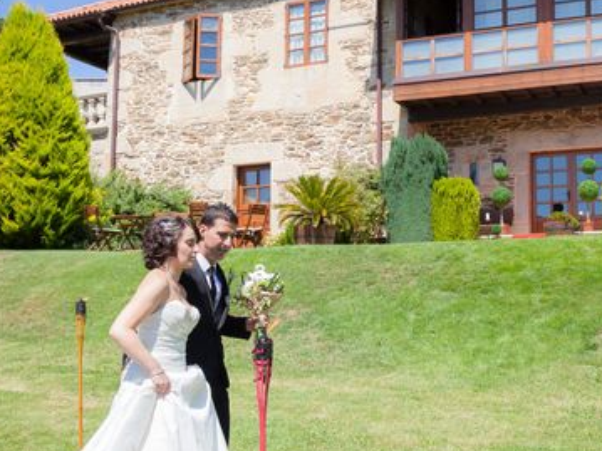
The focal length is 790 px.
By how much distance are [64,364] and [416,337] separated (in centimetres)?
436

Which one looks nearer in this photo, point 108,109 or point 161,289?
point 161,289

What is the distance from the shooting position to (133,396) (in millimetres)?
3626

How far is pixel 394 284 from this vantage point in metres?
11.5

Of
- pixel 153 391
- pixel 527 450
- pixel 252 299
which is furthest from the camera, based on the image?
pixel 527 450

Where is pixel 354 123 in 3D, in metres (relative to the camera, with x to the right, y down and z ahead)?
(1.26, -2.36, 18.59)

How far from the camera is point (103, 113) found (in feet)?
73.8

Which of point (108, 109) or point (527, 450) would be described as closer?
point (527, 450)

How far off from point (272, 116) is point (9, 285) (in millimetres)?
8053

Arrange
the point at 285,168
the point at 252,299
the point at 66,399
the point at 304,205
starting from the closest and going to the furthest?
the point at 252,299, the point at 66,399, the point at 304,205, the point at 285,168

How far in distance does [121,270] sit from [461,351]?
6.57 m

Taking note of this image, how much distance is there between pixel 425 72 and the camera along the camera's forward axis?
17394 millimetres

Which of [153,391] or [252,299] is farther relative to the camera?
[252,299]

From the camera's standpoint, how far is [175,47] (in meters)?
21.2

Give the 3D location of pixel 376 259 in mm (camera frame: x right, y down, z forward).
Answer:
(1217, 539, 12703)

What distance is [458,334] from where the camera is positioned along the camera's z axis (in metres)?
9.76

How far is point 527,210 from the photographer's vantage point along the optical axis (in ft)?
56.3

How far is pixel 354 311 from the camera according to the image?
1089cm

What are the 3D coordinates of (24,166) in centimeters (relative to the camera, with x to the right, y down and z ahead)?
(-569, -118, 1726)

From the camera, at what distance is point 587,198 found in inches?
613

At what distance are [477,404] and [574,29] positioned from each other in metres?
11.0

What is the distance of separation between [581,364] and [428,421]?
2.63 meters

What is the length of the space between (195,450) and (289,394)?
14.9ft
